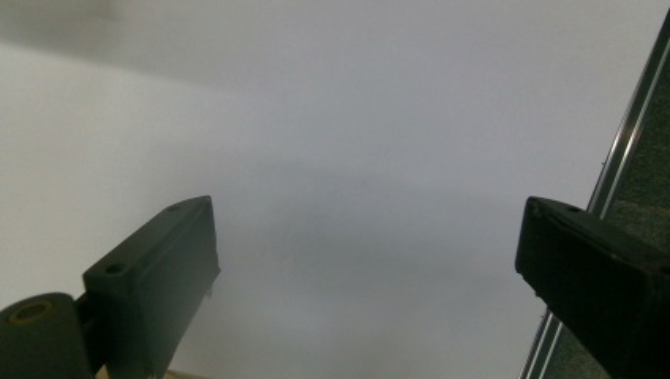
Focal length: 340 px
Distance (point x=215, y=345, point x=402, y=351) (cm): 15.1
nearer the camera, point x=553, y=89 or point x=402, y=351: point x=553, y=89
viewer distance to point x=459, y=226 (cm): 26.0
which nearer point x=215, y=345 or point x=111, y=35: point x=111, y=35
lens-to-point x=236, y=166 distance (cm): 24.8
